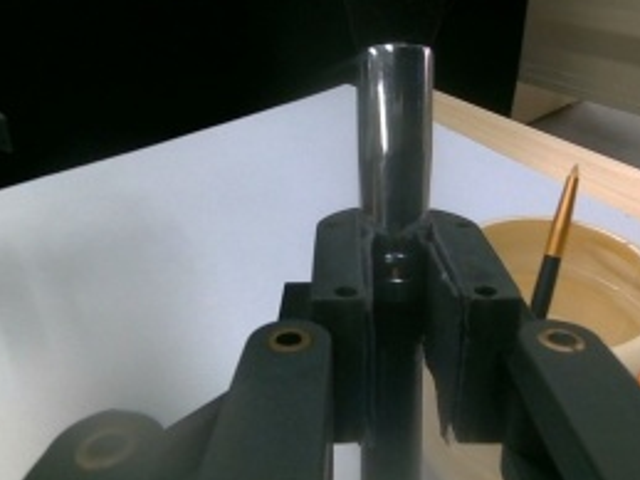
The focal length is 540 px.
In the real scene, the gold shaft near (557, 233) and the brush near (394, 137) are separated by 6.5 inches, point to point.
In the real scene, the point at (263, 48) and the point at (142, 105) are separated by 9.2 inches, point to point.
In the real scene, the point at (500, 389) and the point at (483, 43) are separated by 52.4 inches, point to point.
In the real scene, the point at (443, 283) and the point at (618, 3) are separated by 64.5 inches, point to point.
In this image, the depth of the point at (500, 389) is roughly 3.0 inches.
